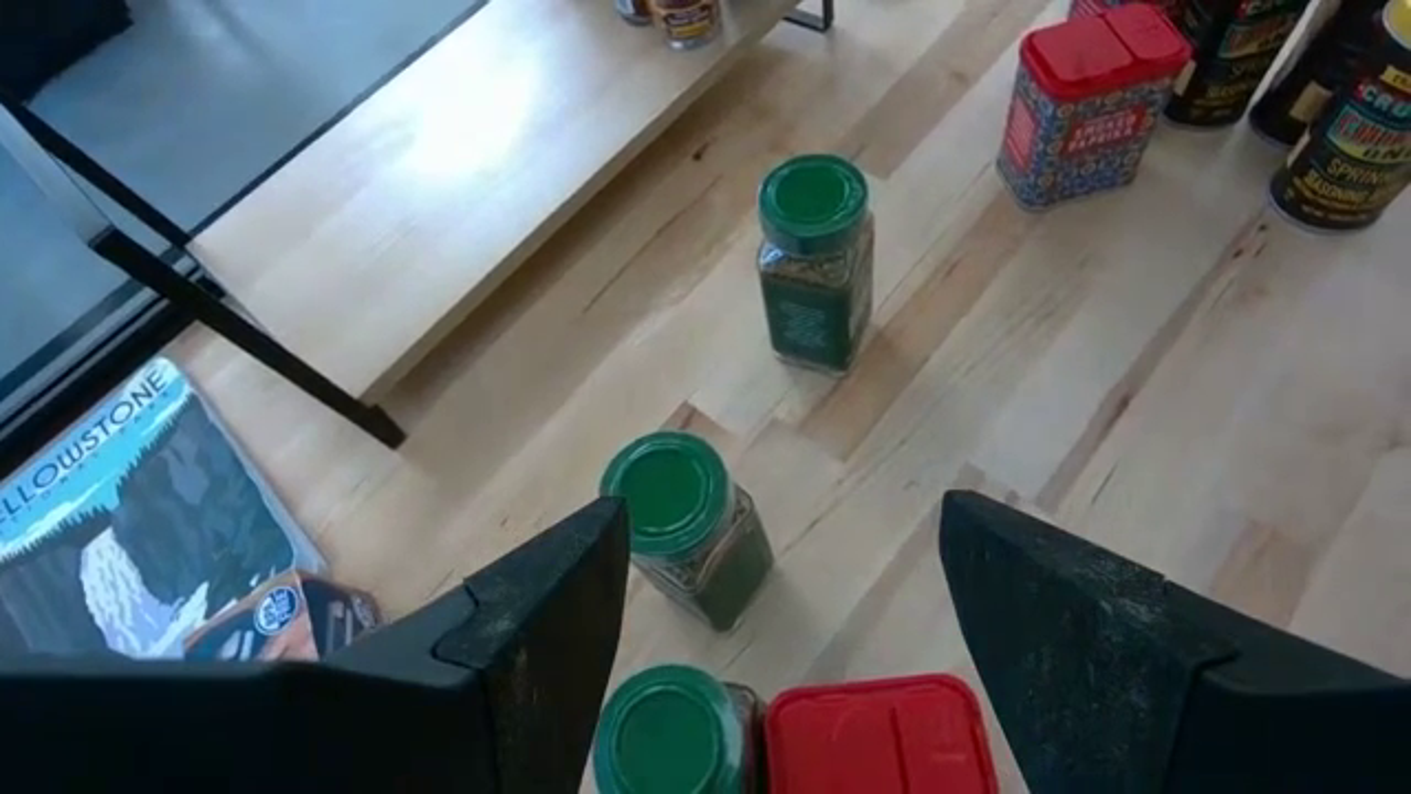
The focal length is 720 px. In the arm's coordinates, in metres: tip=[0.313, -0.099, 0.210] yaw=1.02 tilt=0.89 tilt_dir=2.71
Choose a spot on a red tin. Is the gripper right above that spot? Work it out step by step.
Red tin: at (882, 737)
Going straight down, the gripper lands at: (806, 683)
Error right in the image ≈ 0.022 m
Error up in the image ≈ -0.017 m
Image right, in the arm's axes = (cos(yaw), sin(yaw)) = (cos(1.02), sin(1.02)) = (0.523, 0.852)
Image up, in the arm's axes = (-sin(yaw), cos(yaw)) = (-0.852, 0.523)
Move = error right × image right + error up × image up = 0.022 × (0.523, 0.852) + (-0.017) × (-0.852, 0.523) = (0.026, 0.010) m
New position = tip + move = (0.313, -0.099) + (0.026, 0.010) = (0.339, -0.089) m
Length of the move = √(0.026² + 0.010²) = 0.028 m
Lined up (within 0.02 m)? 0.028 ≥ 0.02, so no
